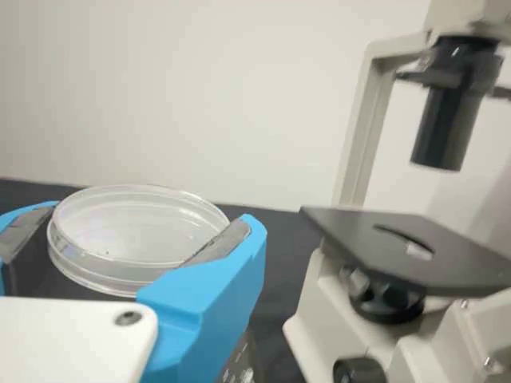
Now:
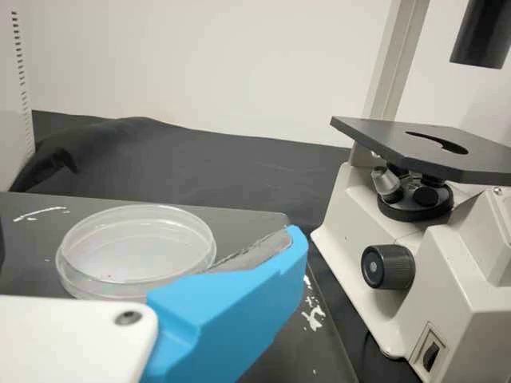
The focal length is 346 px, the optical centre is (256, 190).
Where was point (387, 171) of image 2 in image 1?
[356, 269]
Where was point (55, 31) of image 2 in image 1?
[34, 101]
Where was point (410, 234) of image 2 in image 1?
[382, 341]
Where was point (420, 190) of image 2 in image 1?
[390, 290]
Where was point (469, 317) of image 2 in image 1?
out of view
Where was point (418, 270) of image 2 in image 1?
out of view
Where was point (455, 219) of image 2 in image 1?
[426, 330]
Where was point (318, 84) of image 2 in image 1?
[294, 155]
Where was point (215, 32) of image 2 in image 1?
[194, 106]
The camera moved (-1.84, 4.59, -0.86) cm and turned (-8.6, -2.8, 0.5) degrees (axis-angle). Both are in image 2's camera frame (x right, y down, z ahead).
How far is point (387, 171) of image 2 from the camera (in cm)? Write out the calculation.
Same point in image 1: (356, 269)
Lens distortion: small
Without the rotation = (356, 269) rotated by (8.6, 2.8, -0.5) degrees = (373, 216)
Parallax in y = 216 − 171 = 45 px
Pixels from centre = 216 − 190 = 26 px
Depth = (focal length × move down − pixels from centre × move ahead) ÷ parallax = (346 × 4.59 − 26 × (-0.86)) ÷ 45 = (1588.14 − (-22.36)) ÷ 45 = 1610.5 ÷ 45 = 35.8 cm
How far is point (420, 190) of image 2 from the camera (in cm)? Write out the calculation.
Same point in image 1: (390, 290)
Lens distortion: small
Without the rotation = (390, 290) rotated by (8.6, 2.8, -0.5) degrees = (406, 236)
Parallax in y = 236 − 190 = 46 px
Pixels from centre = 236 − 190 = 46 px
Depth = (focal length × move down − pixels from centre × move ahead) ÷ parallax = (346 × 4.59 − 46 × (-0.86)) ÷ 46 = (1588.14 − (-39.56)) ÷ 46 = 1627.7 ÷ 46 = 35.4 cm
